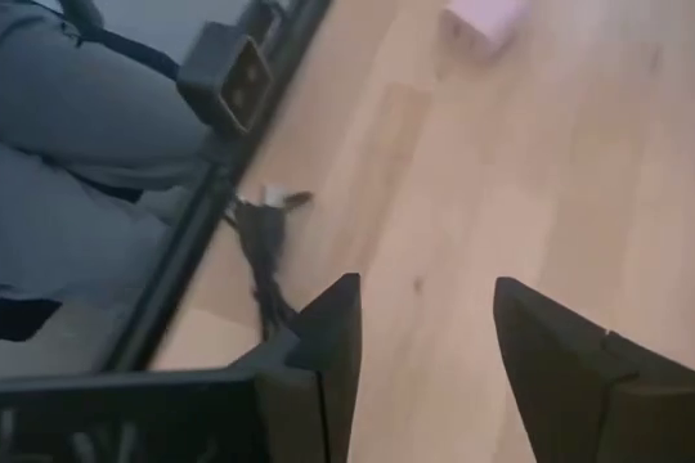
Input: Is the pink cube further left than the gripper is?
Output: No
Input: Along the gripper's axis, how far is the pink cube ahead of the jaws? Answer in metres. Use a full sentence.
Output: Along the tool axis, the pink cube sits beyond the tool tip by 0.193 meters.
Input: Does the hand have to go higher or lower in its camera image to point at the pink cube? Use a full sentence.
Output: In my own camera frame, to point at the pink cube I have to go up.
